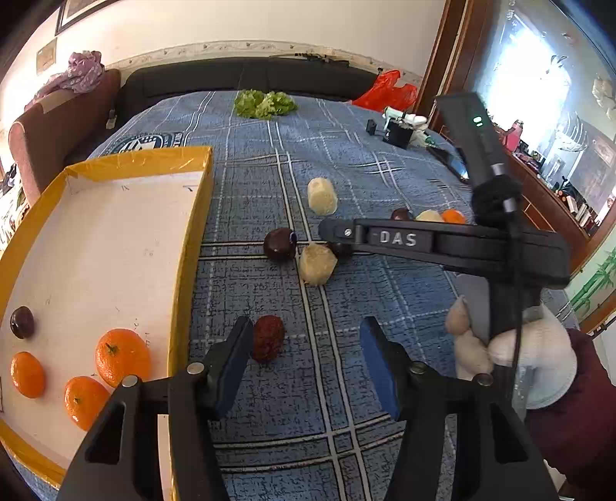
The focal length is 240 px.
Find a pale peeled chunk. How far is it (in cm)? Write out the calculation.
Location: (317, 261)
Opposite edges: (306, 282), (325, 245)
Apparent size = √((325 − 306)² + (282 − 245)²) = 42 px
Real size ≈ 3.3 cm
Depth = focal length × real size / apparent size = 240 × 3.3 / 42 = 18.9 cm
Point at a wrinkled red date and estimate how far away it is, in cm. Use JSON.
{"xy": [268, 336], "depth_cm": 13.7}
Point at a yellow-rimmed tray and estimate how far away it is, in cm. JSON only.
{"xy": [103, 254], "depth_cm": 15.6}
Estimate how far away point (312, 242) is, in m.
0.21
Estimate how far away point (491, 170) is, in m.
0.08
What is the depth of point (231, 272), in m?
0.18
